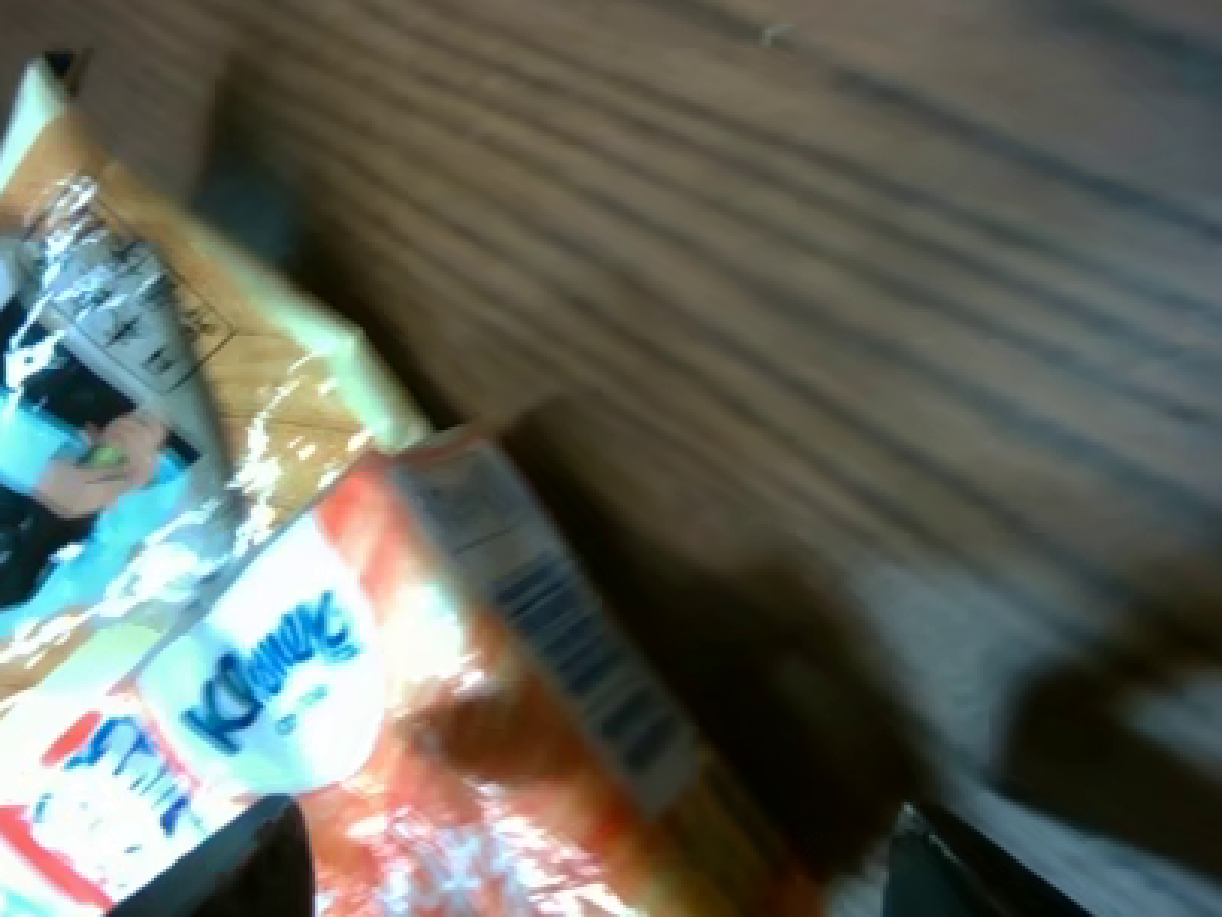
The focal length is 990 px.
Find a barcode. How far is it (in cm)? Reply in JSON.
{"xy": [624, 709], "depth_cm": 10.7}
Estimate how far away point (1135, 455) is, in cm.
8.5
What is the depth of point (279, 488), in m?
0.139
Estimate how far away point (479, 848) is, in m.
0.104
